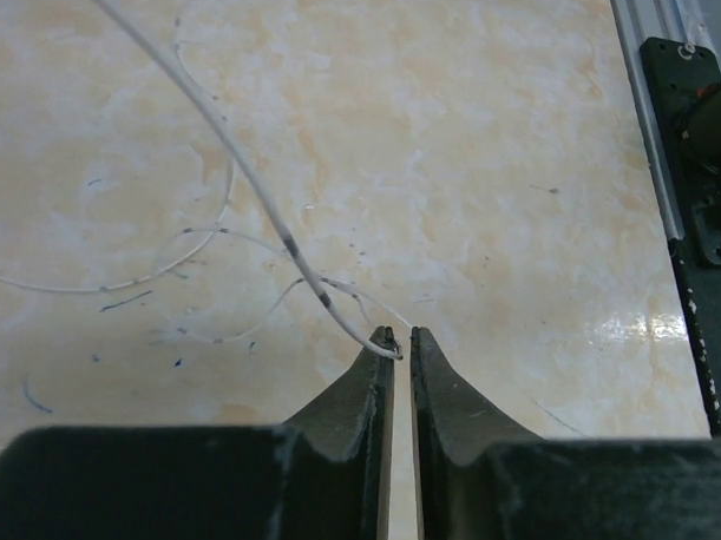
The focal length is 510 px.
- How far into the scene is point (58, 369), counting from the camera? Answer in millimeters. Use a full sentence.
- The scene depth at point (58, 369) is 237 millimeters.
- Pick the farther one: point (21, 199) or point (482, 183). Use a full sentence.
- Seen from the camera, of point (21, 199) and point (482, 183) the further one is point (482, 183).
- For this image, is point (662, 70) less than 500 millimeters away from the camera? Reply YES or NO.
- YES
- From the camera's point of view, is point (546, 97) more than 200 millimeters away? Reply YES or NO.
- YES
- which one closer to camera, point (636, 91) or point (378, 139)? Use a full sentence.
- Weighing point (636, 91) against point (378, 139) for camera distance, the nearer is point (378, 139).
- How far is it from point (21, 199) over to point (378, 139)? Answer in millimeters. Use a full sentence.
- The 3D distance between point (21, 199) and point (378, 139) comes to 190 millimeters.
